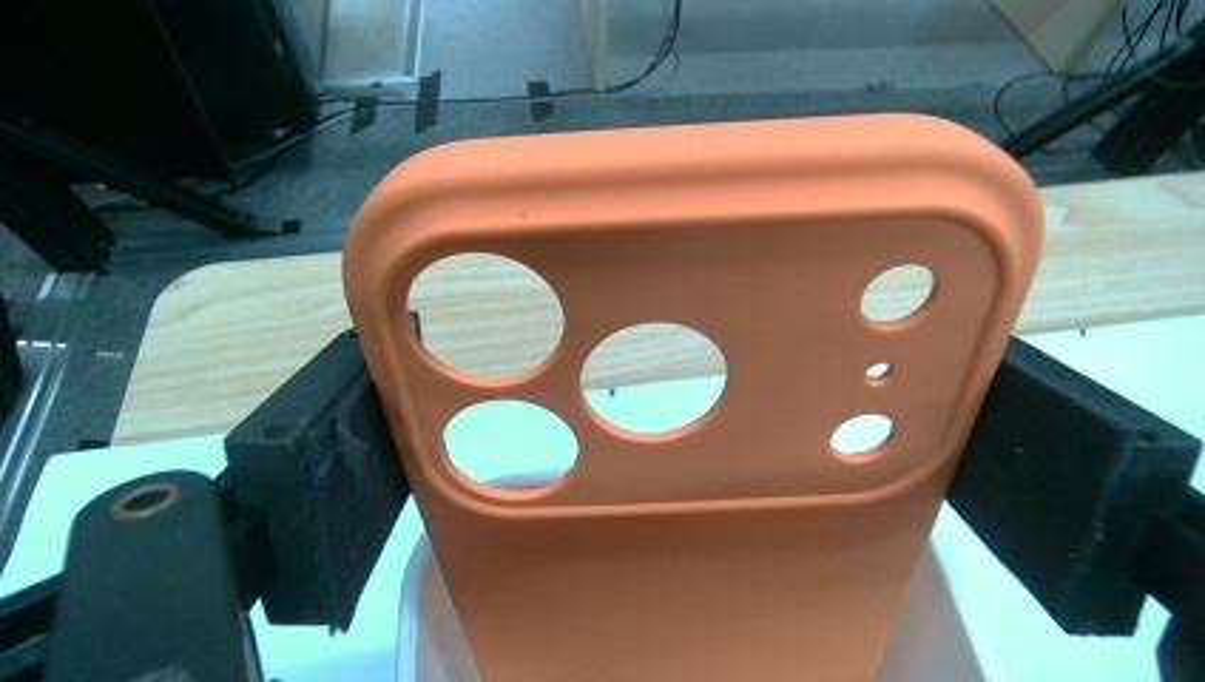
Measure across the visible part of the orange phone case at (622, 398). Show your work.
Real size ~ 7.4 cm
Opposite edges: (386, 400), (982, 395)
Apparent size = sqrt((982 - 386)**2 + (400 - 395)**2) = 596 px
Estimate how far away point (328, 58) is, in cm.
156.6
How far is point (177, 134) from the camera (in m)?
1.019
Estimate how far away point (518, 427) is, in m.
0.231
